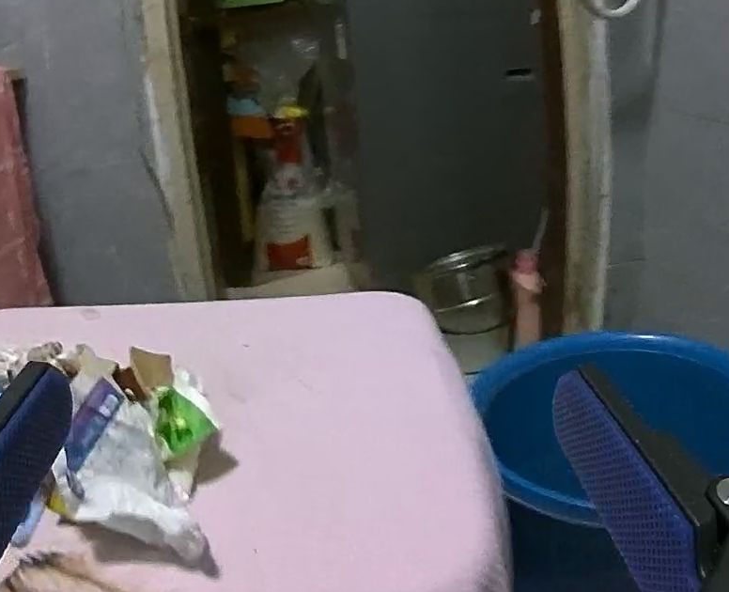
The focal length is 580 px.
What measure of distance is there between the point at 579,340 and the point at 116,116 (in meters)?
0.716

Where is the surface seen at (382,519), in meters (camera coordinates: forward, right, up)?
(0.251, 0.010, -0.103)

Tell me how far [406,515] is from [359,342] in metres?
0.182

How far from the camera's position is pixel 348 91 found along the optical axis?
1275 millimetres

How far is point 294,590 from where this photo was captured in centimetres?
21.4

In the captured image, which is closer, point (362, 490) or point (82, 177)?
point (362, 490)

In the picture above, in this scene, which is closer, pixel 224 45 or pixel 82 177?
pixel 82 177

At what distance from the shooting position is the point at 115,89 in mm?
780

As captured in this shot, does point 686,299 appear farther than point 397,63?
No

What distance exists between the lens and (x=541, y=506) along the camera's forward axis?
1.093ft

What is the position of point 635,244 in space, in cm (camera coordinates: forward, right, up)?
(100.9, 51.5, 7.9)

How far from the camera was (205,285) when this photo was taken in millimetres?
944

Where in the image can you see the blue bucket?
(695,397)

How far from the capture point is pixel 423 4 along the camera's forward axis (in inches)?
44.75

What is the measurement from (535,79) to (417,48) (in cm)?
30.4

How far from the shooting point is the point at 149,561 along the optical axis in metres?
0.224

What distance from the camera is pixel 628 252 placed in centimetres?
101.5

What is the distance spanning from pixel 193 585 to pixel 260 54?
1.941 meters
